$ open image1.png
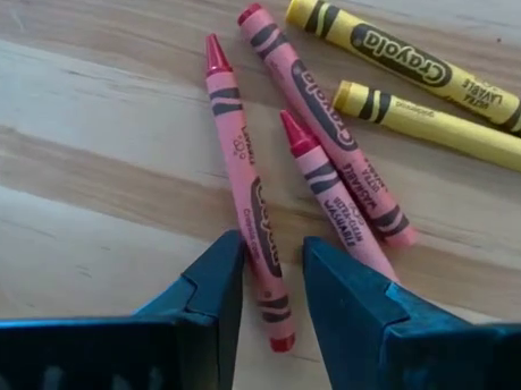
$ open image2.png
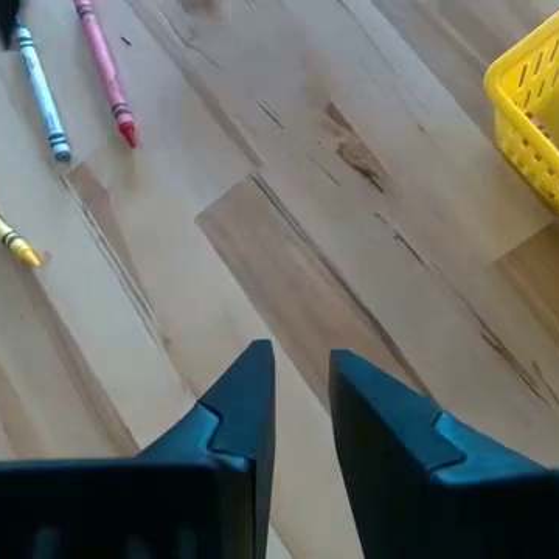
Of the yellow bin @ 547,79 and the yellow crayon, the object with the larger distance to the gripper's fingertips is the yellow crayon.
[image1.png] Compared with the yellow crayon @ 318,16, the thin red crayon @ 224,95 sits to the left in the photo.
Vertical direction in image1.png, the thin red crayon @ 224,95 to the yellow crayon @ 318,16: up.
